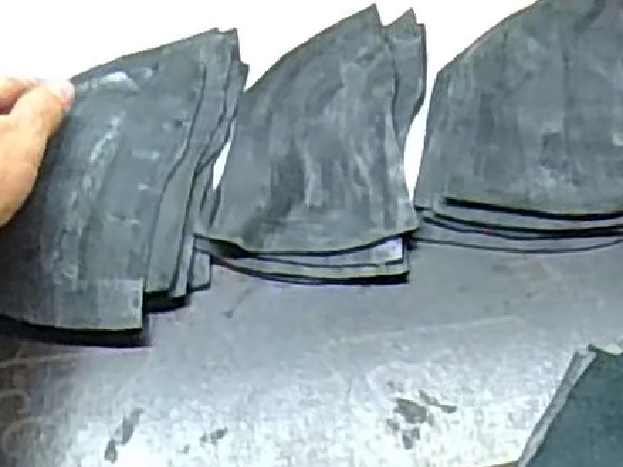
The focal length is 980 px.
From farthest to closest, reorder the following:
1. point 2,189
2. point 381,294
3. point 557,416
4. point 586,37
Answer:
point 586,37
point 381,294
point 2,189
point 557,416

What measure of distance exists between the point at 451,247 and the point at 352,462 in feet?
0.376

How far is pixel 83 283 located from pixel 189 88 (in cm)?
12.4

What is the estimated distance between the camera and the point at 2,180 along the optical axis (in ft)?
1.311

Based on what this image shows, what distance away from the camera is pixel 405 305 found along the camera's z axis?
0.441m

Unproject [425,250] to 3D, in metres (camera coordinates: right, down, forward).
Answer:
(0.053, 0.008, 0.458)

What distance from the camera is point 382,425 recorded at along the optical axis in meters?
0.408

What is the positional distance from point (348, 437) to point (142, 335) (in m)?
0.105

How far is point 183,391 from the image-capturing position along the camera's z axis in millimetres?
426

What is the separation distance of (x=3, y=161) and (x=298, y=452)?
0.170 metres

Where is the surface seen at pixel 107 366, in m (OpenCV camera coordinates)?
(-0.091, 0.059, 0.434)

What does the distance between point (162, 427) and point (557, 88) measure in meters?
0.257

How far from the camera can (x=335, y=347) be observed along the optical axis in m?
0.431

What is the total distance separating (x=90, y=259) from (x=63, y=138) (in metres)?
0.068

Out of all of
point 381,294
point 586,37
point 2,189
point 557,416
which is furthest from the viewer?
point 586,37

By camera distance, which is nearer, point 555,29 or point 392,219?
point 392,219

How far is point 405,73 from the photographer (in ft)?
1.686

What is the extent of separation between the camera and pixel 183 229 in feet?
1.524

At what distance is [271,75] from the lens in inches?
20.55

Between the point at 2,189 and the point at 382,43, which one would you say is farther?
the point at 382,43

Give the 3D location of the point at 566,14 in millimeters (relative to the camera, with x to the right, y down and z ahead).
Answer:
(139, -119, 530)

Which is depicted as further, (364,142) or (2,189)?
(364,142)

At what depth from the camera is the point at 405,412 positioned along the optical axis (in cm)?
41.0
